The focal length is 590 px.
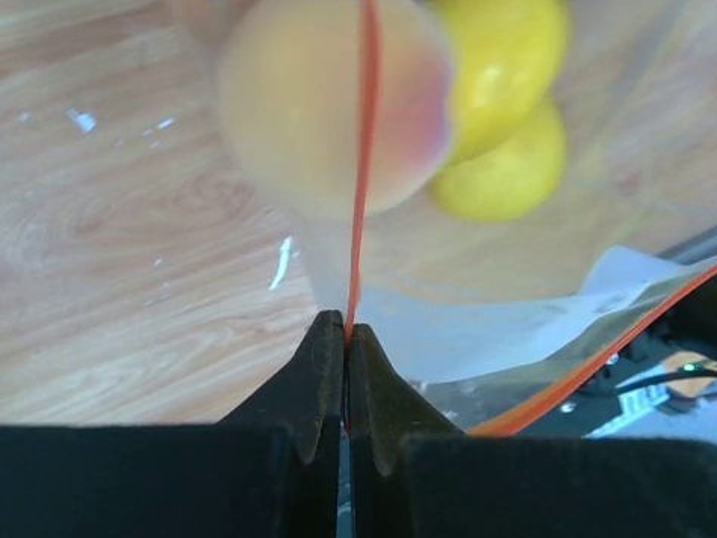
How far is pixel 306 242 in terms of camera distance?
0.371 m

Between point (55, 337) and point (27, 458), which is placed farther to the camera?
point (55, 337)

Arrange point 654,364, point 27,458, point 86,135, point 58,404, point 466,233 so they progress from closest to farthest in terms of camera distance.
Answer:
point 27,458 < point 86,135 < point 58,404 < point 466,233 < point 654,364

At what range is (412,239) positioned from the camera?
0.396 m

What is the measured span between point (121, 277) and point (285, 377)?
0.265 meters

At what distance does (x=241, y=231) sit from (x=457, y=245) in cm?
15.0

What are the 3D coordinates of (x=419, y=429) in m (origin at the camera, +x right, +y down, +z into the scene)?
(0.008, 0.022, 0.082)

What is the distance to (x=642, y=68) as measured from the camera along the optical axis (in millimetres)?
429

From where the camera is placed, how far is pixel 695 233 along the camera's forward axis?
1.604 ft

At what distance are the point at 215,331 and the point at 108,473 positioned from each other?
1.118 ft

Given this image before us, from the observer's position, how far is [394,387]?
0.323 feet

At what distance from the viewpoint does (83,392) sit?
34.5 cm

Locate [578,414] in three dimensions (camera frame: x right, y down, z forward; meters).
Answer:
(0.179, 0.119, 0.485)

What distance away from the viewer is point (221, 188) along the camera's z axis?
0.344 m

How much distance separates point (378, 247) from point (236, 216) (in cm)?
9.5

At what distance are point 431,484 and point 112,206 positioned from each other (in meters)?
0.328

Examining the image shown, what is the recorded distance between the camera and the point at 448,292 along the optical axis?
0.417 metres

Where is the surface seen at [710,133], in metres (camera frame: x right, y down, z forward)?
(0.280, -0.108, 0.468)

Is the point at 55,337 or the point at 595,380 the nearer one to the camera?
the point at 55,337

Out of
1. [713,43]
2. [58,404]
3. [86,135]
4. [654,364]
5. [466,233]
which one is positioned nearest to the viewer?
[86,135]

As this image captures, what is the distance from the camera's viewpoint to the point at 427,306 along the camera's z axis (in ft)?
1.358

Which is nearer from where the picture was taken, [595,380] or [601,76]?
[601,76]

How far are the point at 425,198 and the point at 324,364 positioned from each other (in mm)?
297
